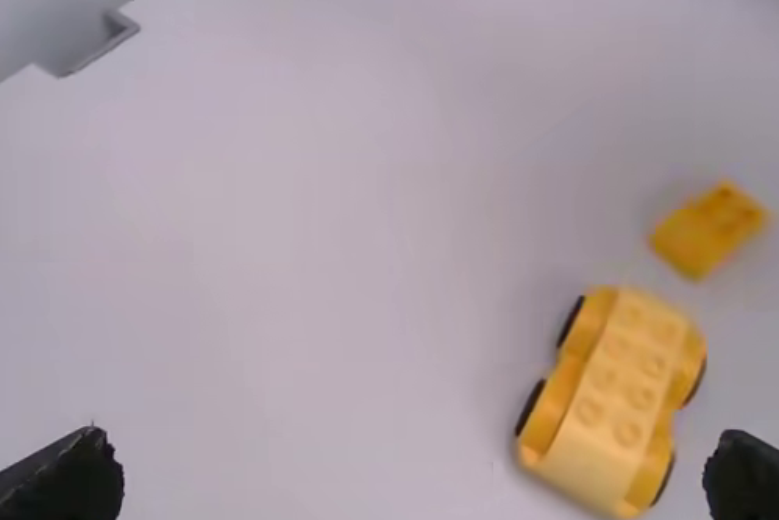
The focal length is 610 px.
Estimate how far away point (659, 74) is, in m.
0.395
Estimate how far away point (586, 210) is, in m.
0.337
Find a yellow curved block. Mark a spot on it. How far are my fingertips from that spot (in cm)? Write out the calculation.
Where the fingertips would meet: at (409, 464), depth ≈ 9.5 cm
Yellow curved block: at (592, 433), depth ≈ 23.3 cm
Forward = object depth − fingertip depth = 23.3 − 9.5 = 13.8 cm
Right of the fingertips ≈ 7.1 cm
Down from the fingertips ≈ 3.8 cm
Distance = √(forward² + right² + down²) = √(13.8² + 7.1² + 3.8²) = 16.0 cm
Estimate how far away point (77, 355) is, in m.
0.289
